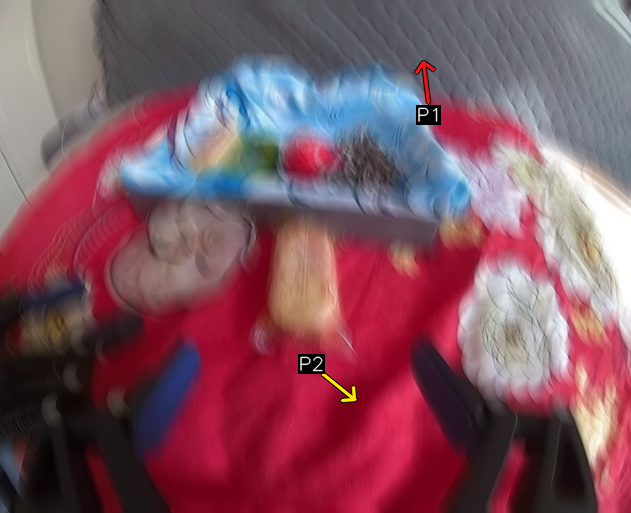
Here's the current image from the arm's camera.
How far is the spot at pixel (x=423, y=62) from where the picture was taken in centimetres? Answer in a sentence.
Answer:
I'd estimate 44.9 centimetres.
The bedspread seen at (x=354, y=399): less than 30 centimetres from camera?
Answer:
yep
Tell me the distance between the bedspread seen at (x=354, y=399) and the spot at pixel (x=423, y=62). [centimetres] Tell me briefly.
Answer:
About 63.3 centimetres apart.
